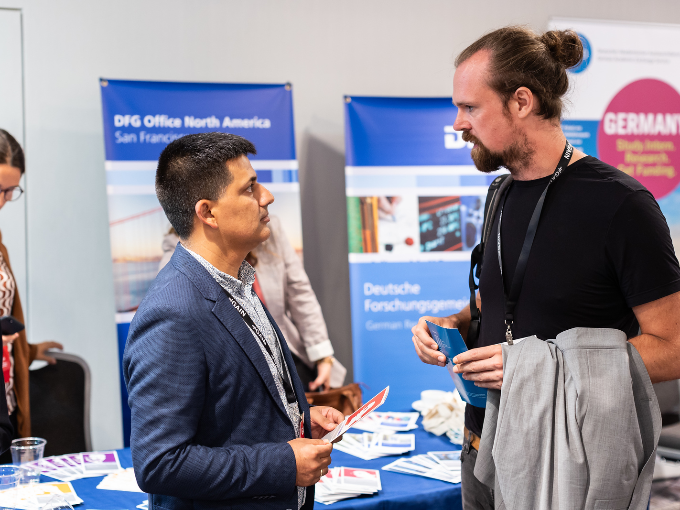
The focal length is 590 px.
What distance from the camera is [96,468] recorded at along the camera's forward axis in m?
2.16

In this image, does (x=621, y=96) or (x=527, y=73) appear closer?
(x=527, y=73)

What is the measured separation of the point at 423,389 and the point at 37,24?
335 centimetres

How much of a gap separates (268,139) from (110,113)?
36.5 inches

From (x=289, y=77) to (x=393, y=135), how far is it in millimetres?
883

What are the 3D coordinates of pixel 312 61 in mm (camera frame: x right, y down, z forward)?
(-193, -1366, 4174)

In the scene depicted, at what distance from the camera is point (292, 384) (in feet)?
4.69

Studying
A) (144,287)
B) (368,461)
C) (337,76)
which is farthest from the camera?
(337,76)

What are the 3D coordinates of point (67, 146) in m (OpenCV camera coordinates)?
(-1.74, -0.69, 3.76)

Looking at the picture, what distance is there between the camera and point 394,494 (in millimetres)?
1884

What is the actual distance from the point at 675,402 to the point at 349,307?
2.21 m

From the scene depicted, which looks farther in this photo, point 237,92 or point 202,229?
point 237,92

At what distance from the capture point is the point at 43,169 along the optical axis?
373cm

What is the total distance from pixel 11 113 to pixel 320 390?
256 cm

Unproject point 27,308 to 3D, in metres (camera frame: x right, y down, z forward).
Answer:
(-1.98, 0.34, 3.72)

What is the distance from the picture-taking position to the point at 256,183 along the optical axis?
1427 mm

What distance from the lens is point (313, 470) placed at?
1.26m

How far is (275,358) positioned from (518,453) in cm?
58

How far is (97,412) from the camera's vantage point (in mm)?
3893

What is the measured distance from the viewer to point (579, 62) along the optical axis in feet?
5.34

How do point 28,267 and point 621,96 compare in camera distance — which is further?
point 621,96

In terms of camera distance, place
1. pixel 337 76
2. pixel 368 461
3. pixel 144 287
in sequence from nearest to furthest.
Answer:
pixel 368 461 < pixel 144 287 < pixel 337 76

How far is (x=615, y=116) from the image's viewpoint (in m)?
4.56
